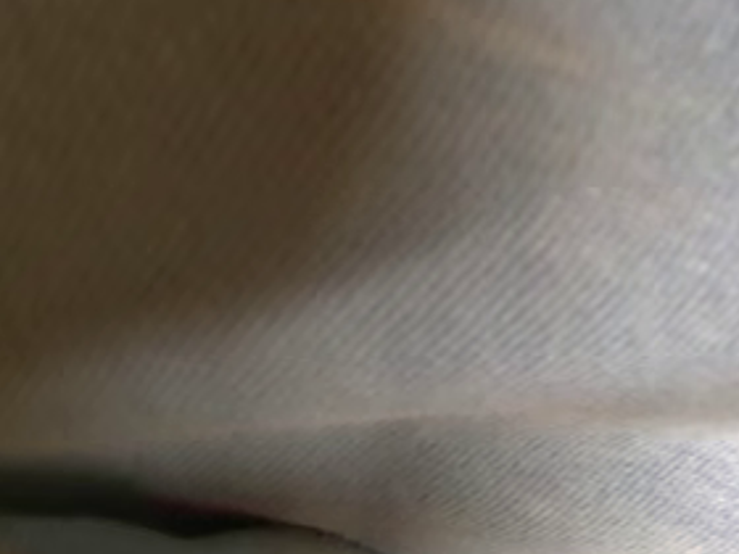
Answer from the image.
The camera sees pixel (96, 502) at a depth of 80 mm.
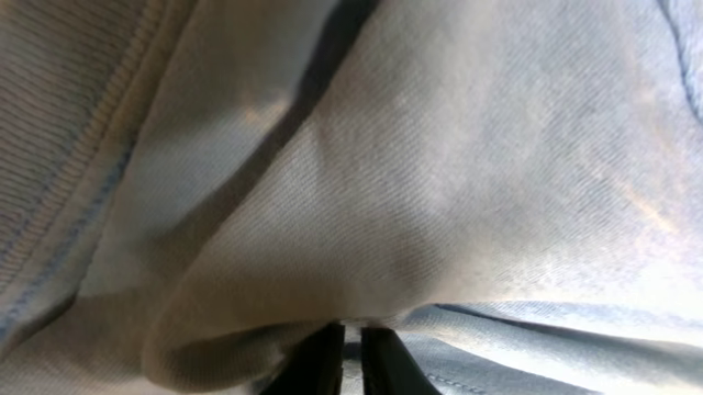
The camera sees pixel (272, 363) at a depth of 87 mm.
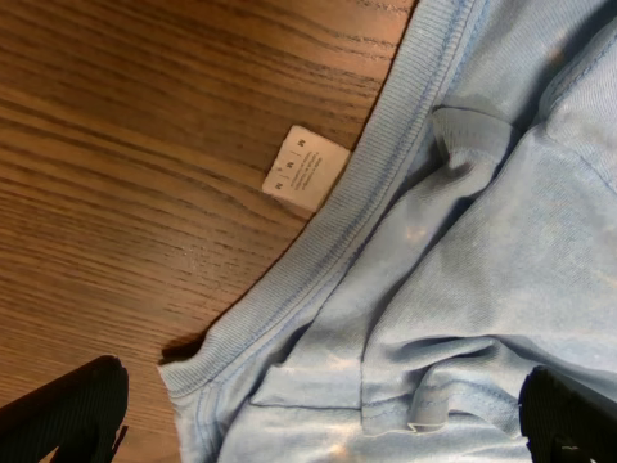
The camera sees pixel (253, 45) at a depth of 130 mm.
